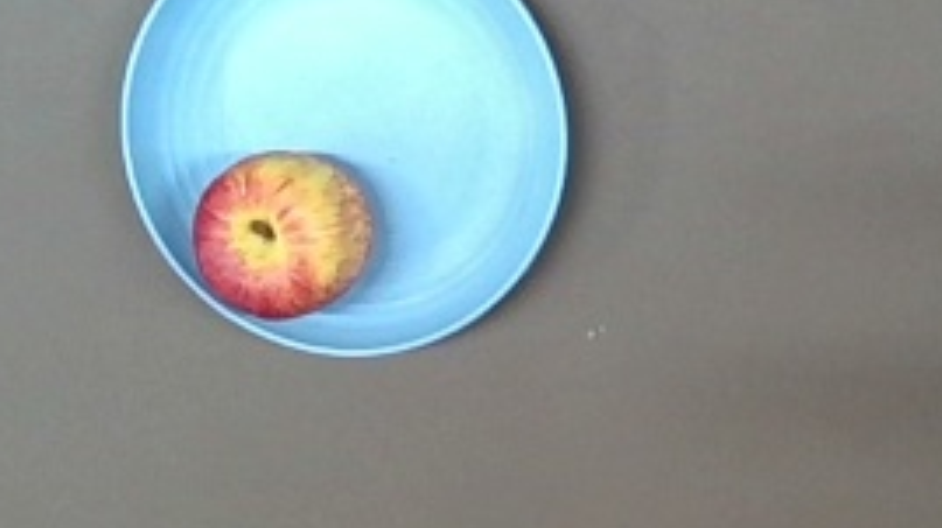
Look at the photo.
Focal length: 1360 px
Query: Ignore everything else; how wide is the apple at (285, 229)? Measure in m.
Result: Roughly 0.075 m
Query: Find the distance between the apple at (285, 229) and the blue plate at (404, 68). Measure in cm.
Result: Roughly 9.4 cm
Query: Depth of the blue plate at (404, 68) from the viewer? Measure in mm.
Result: Roughly 611 mm
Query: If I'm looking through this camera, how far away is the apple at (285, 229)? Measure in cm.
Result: Roughly 57.4 cm
